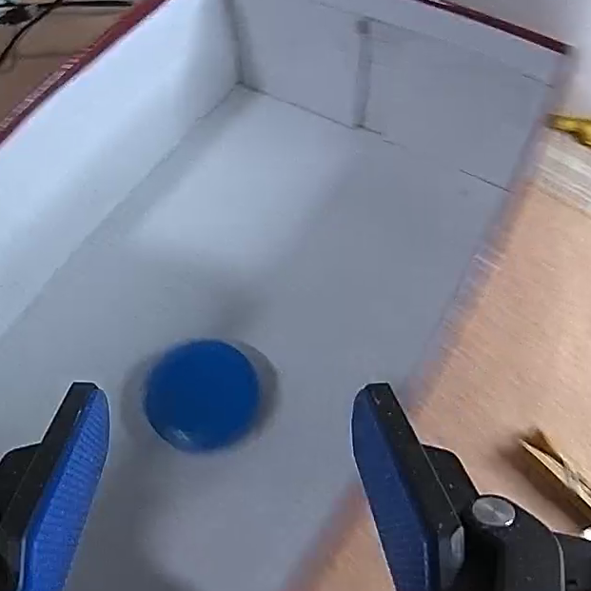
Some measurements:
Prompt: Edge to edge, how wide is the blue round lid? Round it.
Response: Roughly 0.05 m.

